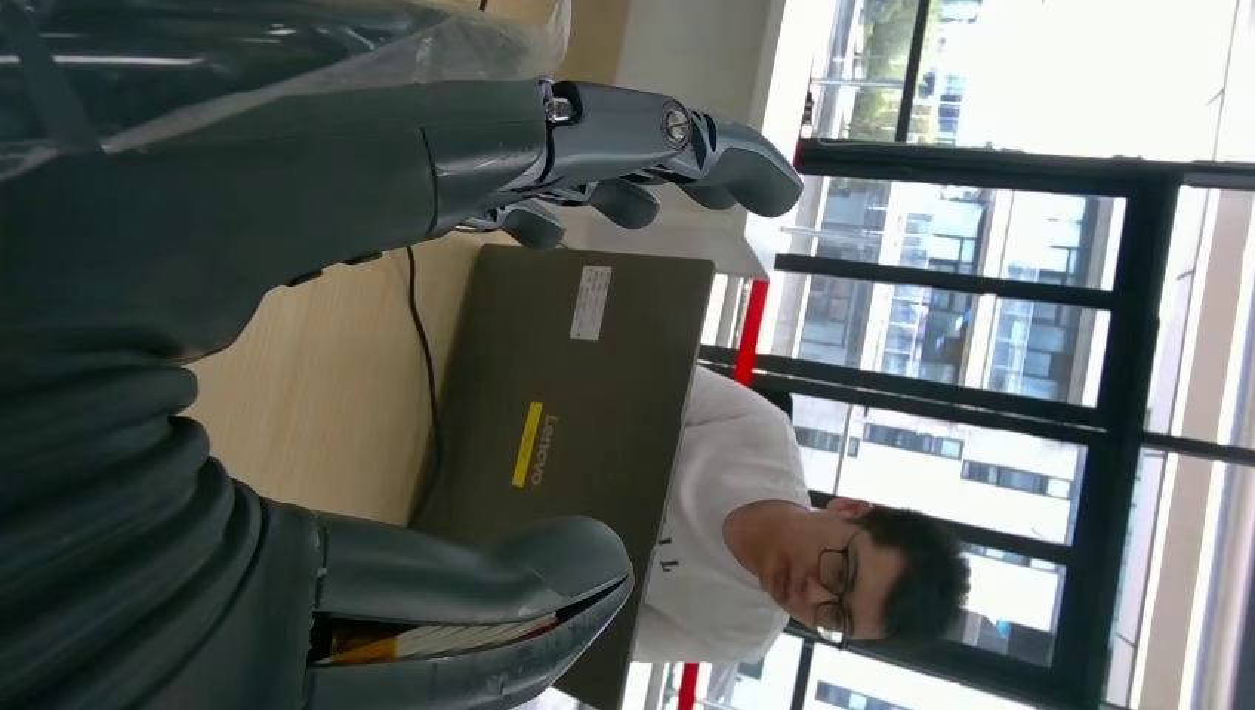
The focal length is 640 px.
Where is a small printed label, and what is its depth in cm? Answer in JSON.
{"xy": [594, 280], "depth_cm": 45.9}
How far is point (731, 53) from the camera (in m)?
0.556
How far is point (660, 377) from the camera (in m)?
0.430
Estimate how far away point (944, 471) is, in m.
1.941
